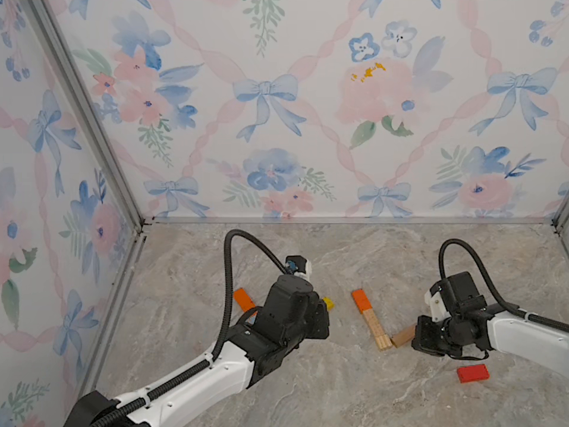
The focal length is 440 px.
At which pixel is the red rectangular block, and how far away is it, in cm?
(474, 373), 94.9 cm
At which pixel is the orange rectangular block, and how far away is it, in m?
(363, 303), 1.059 m
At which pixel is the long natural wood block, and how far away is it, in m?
(379, 332), 1.003 m
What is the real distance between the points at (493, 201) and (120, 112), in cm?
97.2
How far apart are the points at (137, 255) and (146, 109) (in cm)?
38.2
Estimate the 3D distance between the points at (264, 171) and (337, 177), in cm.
18.9
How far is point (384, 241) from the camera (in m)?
1.19
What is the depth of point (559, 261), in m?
1.15
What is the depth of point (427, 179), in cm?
117.1
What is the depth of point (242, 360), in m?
0.58
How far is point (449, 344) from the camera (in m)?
0.83
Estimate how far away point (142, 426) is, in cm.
45.0
